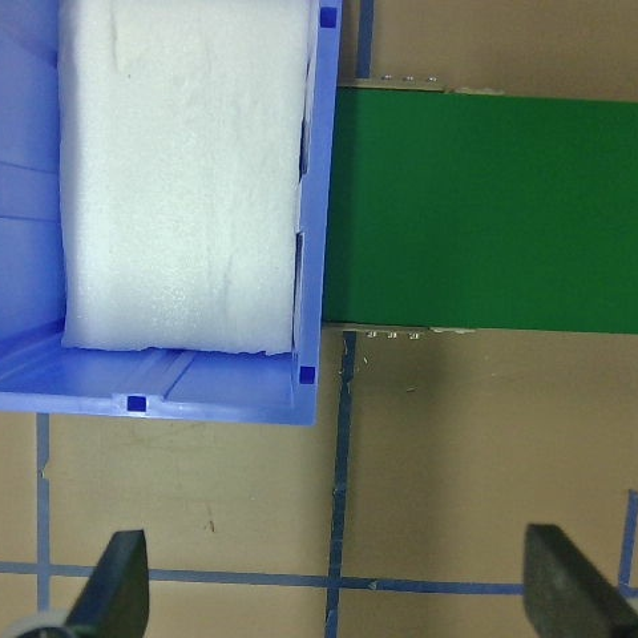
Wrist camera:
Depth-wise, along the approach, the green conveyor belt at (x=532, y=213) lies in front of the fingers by 25.2 centimetres.
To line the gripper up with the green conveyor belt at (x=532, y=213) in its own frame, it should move 14.7 centimetres right and 10.0 centimetres up.
